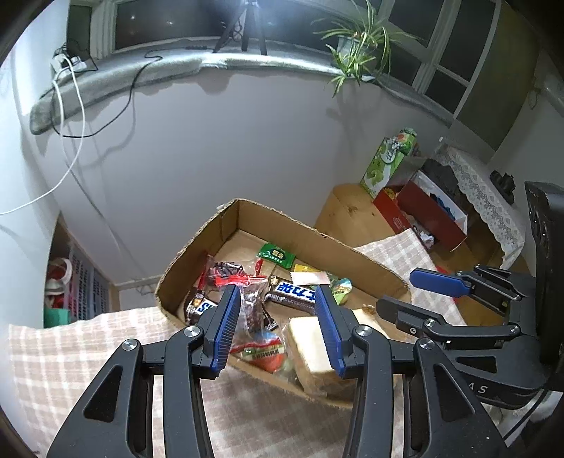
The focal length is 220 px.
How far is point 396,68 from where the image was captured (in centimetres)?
113.6

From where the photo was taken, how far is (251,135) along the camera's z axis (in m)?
0.505

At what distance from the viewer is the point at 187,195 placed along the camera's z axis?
1.890 ft

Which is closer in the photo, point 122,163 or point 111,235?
point 122,163

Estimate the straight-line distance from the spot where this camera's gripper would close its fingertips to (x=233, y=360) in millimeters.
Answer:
95

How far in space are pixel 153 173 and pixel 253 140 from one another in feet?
0.893

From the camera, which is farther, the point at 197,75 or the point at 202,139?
the point at 202,139

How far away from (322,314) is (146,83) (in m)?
0.476

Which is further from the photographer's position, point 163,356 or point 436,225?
point 436,225

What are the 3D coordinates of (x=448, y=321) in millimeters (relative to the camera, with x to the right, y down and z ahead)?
(310, 159, 278)

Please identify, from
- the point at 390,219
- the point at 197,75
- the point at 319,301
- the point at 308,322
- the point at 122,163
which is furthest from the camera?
the point at 390,219

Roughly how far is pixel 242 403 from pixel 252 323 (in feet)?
0.326

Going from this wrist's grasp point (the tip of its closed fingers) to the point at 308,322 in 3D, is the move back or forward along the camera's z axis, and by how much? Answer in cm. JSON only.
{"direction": "forward", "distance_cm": 8.4}

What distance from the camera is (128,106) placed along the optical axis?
310mm

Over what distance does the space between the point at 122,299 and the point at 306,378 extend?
978 millimetres

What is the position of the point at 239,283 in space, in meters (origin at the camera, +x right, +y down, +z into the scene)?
(-0.038, 0.048, 0.205)

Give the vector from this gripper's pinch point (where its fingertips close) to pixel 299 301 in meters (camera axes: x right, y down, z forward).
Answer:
(0.024, 0.042, 0.109)

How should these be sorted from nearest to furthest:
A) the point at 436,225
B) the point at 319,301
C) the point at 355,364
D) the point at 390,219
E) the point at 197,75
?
the point at 355,364 → the point at 319,301 → the point at 197,75 → the point at 436,225 → the point at 390,219

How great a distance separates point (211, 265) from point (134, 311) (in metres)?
0.121

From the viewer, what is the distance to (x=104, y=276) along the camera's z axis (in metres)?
0.670

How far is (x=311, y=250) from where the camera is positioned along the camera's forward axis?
276mm

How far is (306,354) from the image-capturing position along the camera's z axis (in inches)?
6.73

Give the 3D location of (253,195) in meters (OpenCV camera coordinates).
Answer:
(-0.078, -0.125, 0.689)

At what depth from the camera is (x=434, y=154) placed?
2.863 feet

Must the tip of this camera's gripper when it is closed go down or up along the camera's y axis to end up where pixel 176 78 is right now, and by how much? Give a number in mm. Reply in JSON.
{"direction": "up", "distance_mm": 344}

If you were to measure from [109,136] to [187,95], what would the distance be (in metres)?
0.201

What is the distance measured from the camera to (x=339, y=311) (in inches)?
3.62
